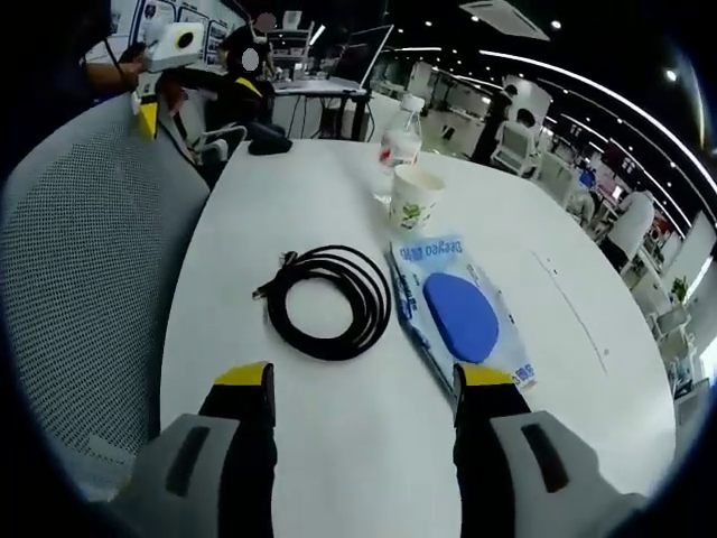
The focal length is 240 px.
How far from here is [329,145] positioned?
548 mm

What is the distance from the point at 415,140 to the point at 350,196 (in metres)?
0.137

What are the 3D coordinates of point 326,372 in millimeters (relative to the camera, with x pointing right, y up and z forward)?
(-30, -88, 176)

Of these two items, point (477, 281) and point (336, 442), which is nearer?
point (336, 442)

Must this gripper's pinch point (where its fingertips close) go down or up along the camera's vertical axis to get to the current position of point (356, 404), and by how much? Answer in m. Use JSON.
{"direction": "down", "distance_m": 0.054}

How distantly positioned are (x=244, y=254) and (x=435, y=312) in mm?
217

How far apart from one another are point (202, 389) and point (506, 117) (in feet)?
12.857

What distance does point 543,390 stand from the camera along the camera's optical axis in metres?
0.183

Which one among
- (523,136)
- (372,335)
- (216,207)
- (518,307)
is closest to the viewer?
(372,335)

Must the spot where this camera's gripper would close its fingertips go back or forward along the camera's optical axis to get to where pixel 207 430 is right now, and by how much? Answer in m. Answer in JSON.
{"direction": "back", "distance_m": 0.079}

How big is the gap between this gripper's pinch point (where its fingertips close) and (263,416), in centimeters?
7.8

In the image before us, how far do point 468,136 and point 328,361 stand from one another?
4991mm

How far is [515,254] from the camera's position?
1.183 feet

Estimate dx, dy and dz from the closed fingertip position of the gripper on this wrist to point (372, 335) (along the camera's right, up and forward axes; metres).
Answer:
(-0.003, -0.008, 0.076)

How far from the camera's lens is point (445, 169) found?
0.585m

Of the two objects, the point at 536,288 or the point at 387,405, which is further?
the point at 536,288

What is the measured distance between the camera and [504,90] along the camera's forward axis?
2387 mm

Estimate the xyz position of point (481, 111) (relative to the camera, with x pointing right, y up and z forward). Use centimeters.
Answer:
(280.1, 363.1, 426.7)

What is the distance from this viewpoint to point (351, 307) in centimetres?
22.7

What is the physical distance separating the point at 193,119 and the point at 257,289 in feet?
5.368

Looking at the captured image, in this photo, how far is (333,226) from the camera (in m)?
0.310

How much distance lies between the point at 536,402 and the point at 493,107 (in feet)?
13.097

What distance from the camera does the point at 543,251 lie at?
1.316 feet

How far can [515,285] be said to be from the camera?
30.2cm

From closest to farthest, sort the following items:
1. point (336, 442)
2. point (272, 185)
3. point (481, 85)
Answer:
point (336, 442) < point (272, 185) < point (481, 85)

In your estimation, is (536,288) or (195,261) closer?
(195,261)

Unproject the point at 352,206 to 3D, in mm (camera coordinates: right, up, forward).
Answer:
(-17, 88, 355)
